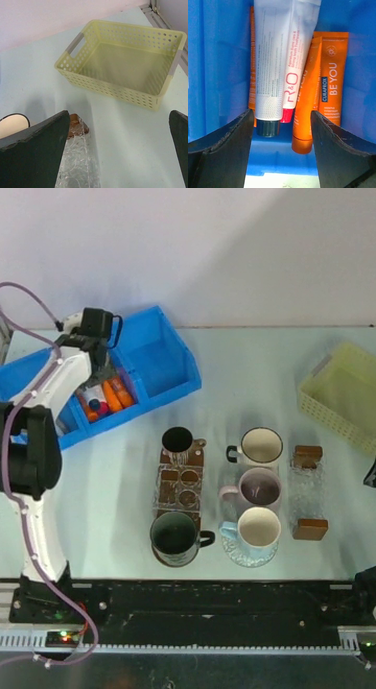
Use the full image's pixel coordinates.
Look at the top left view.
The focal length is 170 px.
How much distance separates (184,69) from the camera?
443mm

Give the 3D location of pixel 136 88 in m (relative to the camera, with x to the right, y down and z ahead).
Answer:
(0.111, -0.016, 0.433)

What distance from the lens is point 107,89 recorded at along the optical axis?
40.2 cm

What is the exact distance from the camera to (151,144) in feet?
1.143

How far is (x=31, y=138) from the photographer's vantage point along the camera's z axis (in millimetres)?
92

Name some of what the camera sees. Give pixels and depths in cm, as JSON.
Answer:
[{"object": "tray", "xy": [120, 94], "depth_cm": 39.1}]

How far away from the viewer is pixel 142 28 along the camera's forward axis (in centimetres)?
44.6

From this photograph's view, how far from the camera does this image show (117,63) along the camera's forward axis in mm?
498

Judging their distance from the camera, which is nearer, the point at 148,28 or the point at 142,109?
the point at 142,109

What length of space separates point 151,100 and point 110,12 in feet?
1.603

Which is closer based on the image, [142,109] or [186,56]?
[142,109]

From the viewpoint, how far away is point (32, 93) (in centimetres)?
53.4

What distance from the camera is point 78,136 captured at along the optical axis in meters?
0.394

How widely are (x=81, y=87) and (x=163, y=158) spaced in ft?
0.912

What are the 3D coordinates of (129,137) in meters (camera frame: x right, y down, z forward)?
(0.079, 0.098, 0.371)

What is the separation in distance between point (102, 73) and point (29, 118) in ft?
0.771

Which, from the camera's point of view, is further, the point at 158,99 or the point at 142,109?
the point at 142,109

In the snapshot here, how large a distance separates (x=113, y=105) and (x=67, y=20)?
436mm
